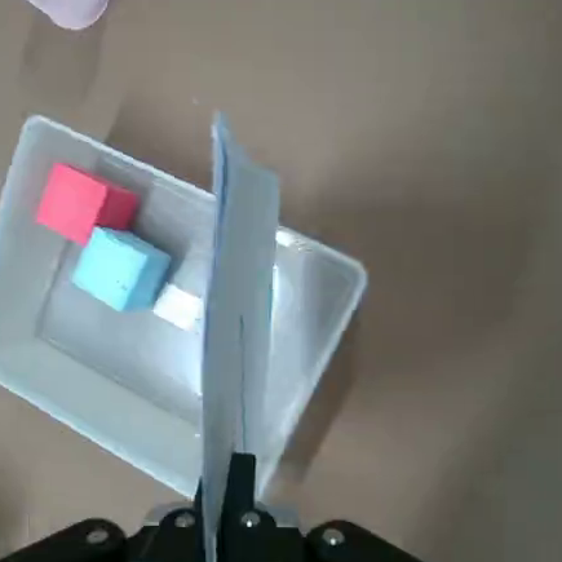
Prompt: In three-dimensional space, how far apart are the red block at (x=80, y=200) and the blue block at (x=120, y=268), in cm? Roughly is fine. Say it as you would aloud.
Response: seven centimetres

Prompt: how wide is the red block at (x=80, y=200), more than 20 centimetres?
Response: no

